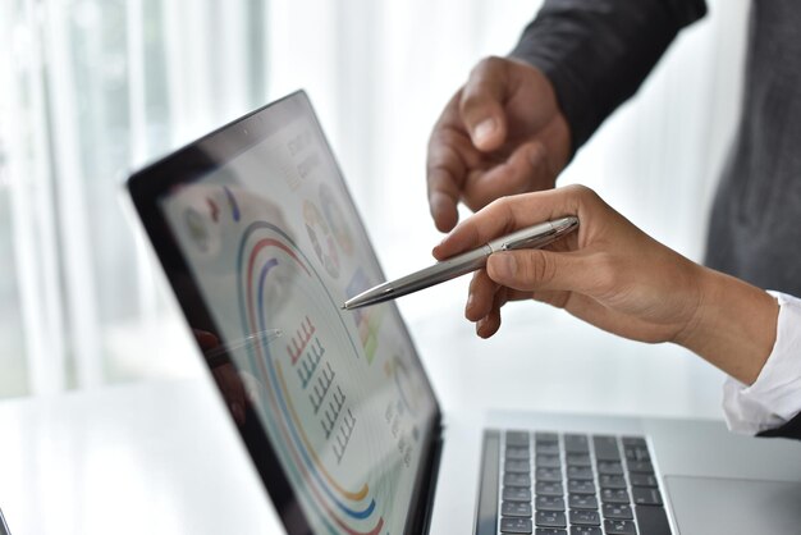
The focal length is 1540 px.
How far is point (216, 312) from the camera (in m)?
0.692
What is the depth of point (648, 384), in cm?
116.6
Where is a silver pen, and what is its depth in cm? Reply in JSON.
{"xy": [465, 263], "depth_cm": 81.9}
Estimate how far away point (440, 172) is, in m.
1.080
